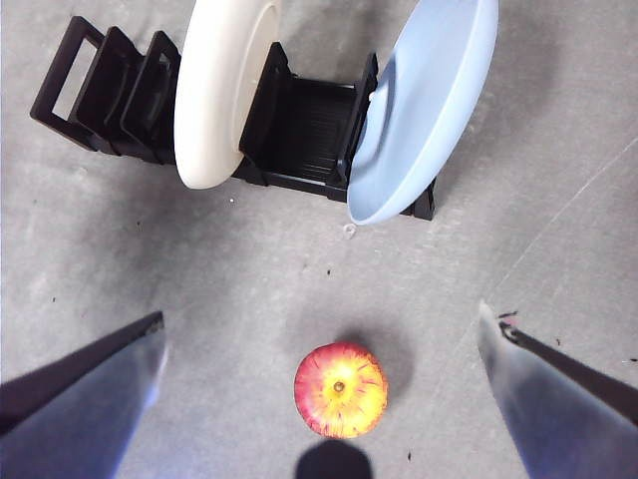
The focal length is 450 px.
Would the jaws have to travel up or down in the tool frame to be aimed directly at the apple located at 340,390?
down
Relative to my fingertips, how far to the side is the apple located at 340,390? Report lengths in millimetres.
right by 10 mm
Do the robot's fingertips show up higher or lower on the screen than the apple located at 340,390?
higher
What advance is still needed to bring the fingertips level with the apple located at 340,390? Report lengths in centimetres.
15.0 cm
